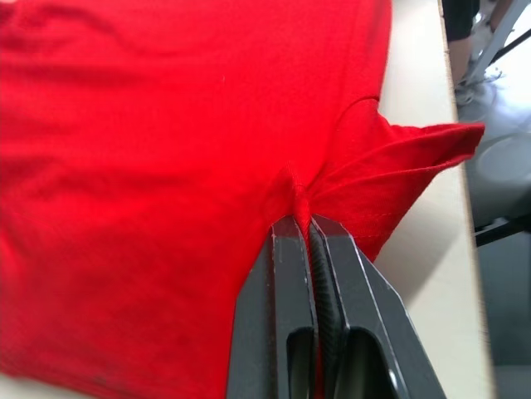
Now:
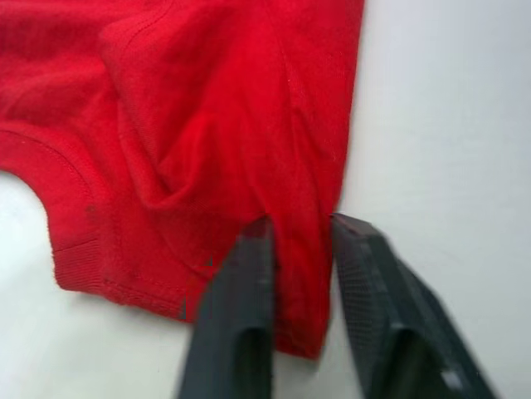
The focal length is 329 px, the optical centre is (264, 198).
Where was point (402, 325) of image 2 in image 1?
on the gripper
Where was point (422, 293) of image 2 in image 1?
on the gripper
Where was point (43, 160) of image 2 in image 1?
out of view
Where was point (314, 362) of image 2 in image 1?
out of view
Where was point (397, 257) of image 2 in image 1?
on the gripper
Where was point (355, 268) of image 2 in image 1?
on the gripper
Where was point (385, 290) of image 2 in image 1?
on the gripper
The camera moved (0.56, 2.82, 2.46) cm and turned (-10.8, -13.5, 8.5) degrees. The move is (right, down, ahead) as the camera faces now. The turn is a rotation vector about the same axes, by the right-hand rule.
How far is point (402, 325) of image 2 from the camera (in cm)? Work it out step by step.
Match in image 1: it moves with the camera, so can't triangulate
Estimated depth ~ 6.0 cm
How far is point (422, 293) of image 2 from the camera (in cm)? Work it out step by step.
Match in image 1: it moves with the camera, so can't triangulate
Estimated depth ~ 6.5 cm
